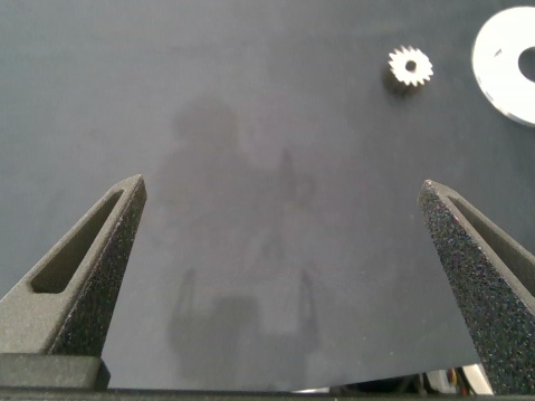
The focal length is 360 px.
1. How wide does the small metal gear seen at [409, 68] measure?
The small metal gear seen at [409, 68]: about 4.6 cm.
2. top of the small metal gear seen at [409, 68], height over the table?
Its top is 2.3 cm up.
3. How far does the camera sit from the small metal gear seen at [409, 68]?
37.1 cm.
